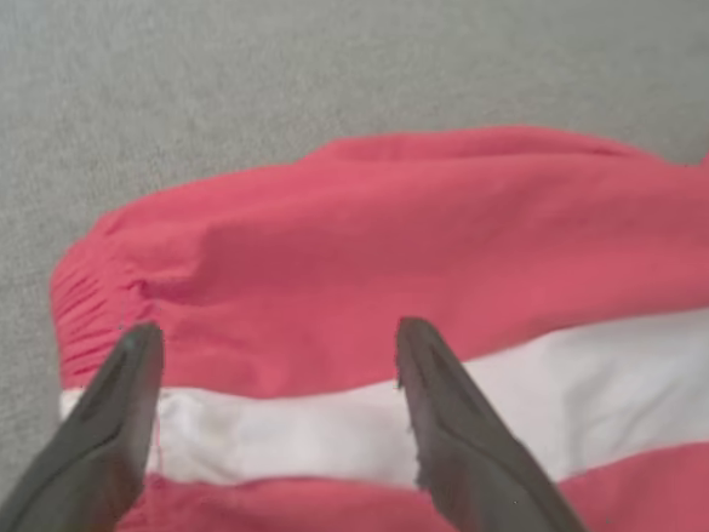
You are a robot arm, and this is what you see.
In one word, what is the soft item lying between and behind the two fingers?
Fabric
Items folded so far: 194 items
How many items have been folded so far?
So far, 194 items have been folded.
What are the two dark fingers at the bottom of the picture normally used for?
They are gripper fingers, used for grasping and holding objects.
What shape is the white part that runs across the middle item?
It is a long, slightly wavy band.
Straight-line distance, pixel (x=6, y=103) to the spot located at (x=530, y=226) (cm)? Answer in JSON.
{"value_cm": 18}
